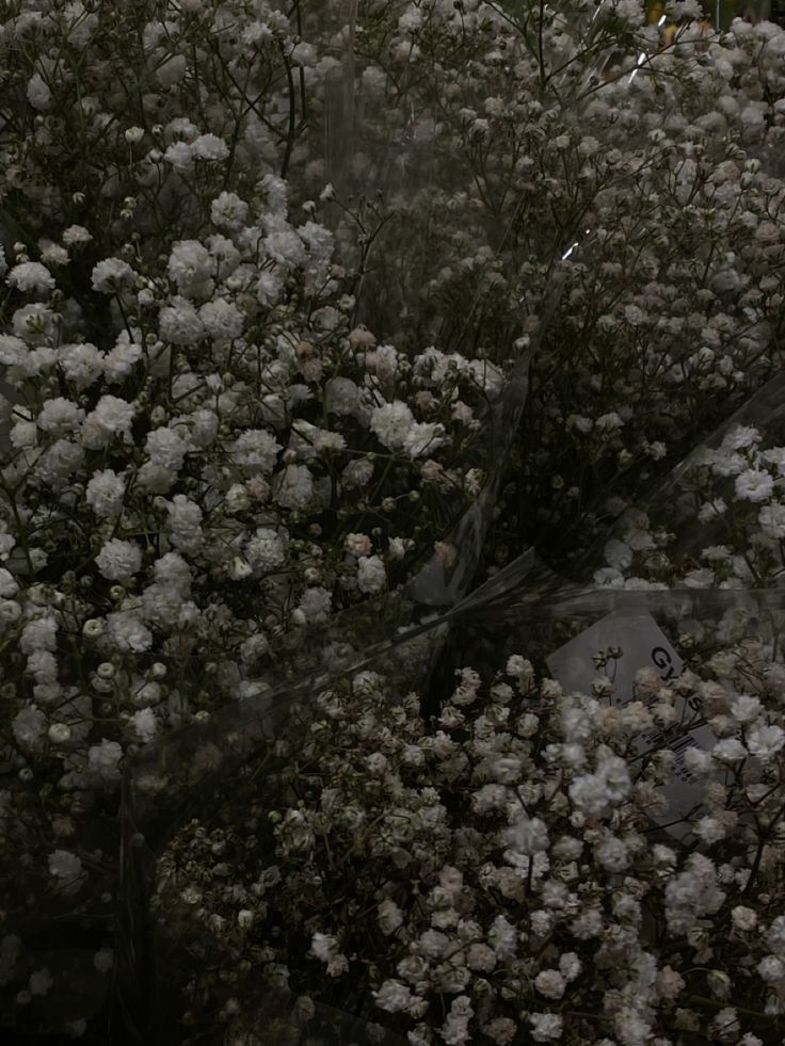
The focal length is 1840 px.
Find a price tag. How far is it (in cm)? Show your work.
Location: (623, 674)
Opposite edges: (597, 623), (693, 838)
Span in pixels = sqrt((693 - 597)**2 + (838 - 623)**2) = 235 px
Actual span ~ 8.0 cm
Depth = focal length * actual span / span in pixels = 1840 * 8.0 / 235 = 62.6 cm
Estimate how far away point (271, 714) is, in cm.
59.0
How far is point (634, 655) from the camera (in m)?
0.625
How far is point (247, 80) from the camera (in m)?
0.729
